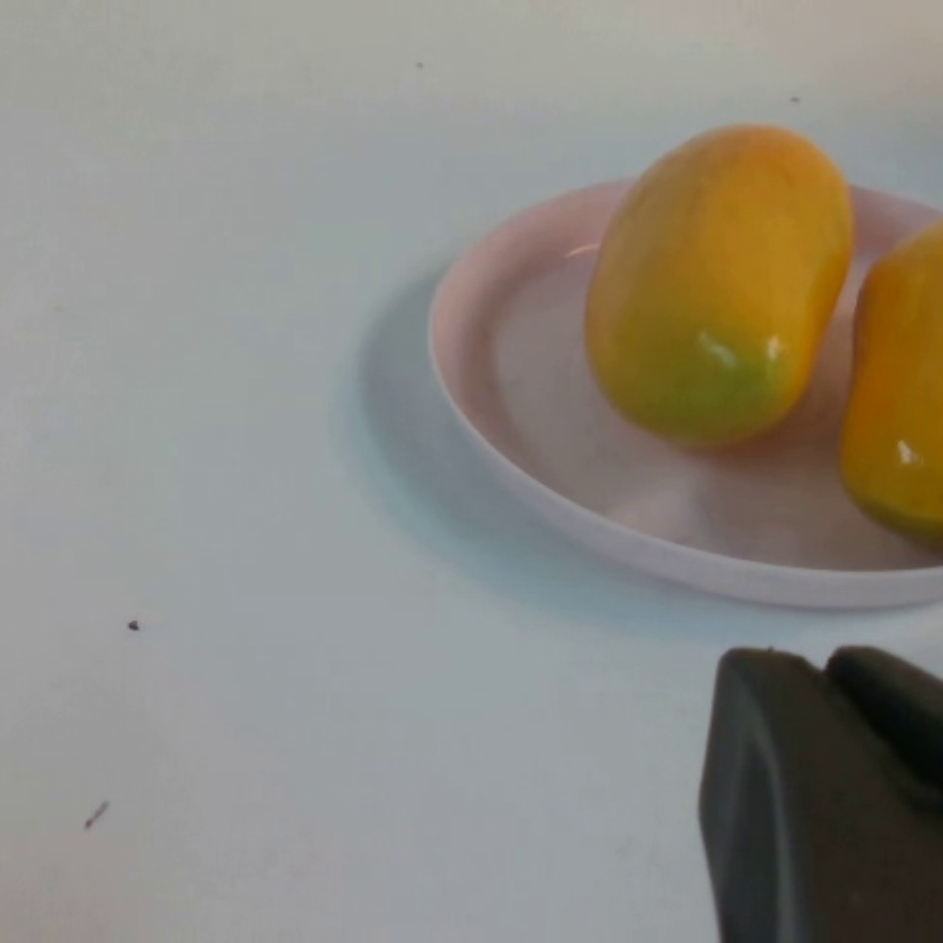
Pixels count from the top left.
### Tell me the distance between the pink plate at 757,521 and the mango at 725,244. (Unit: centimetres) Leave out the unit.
7.1

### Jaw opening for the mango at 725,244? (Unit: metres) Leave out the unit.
0.064

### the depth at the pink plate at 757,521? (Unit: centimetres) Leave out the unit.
30.6

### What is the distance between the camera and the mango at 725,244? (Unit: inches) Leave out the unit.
11.4

